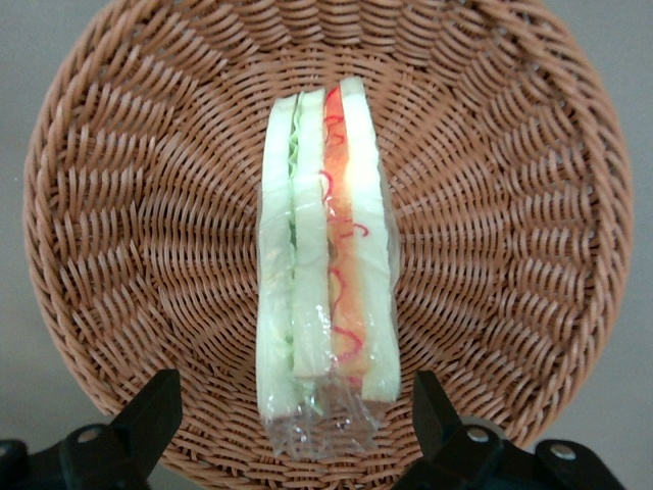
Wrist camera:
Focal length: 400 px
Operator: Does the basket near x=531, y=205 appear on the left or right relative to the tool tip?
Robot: Right
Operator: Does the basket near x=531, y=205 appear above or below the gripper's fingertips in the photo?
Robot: Above
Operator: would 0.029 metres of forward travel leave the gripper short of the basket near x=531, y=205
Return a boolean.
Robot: True
